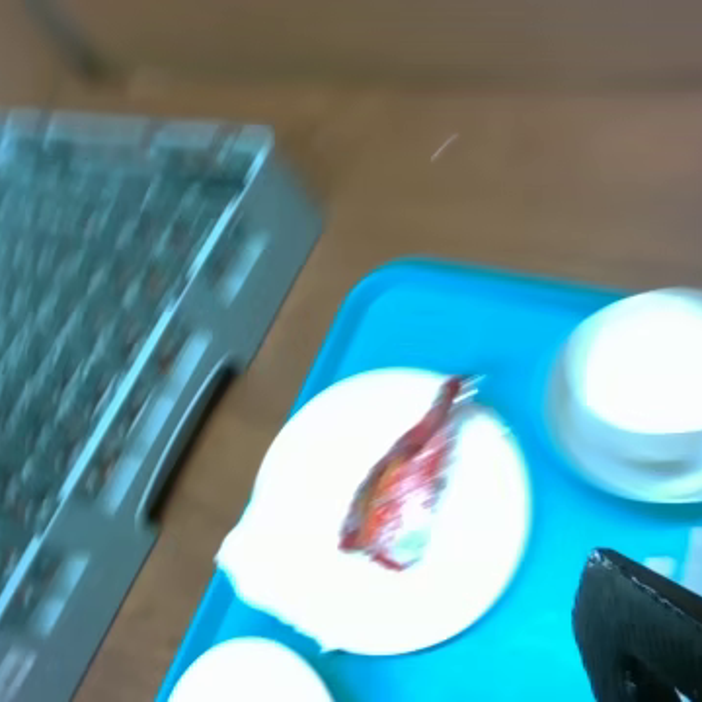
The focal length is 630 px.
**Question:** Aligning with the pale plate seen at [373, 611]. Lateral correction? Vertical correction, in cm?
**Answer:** right: 6.5 cm / down: 24.8 cm

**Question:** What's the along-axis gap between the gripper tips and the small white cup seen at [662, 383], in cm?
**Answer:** 20.9 cm

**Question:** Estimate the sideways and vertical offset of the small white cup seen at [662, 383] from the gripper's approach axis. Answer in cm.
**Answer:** right: 19.5 cm / down: 7.6 cm

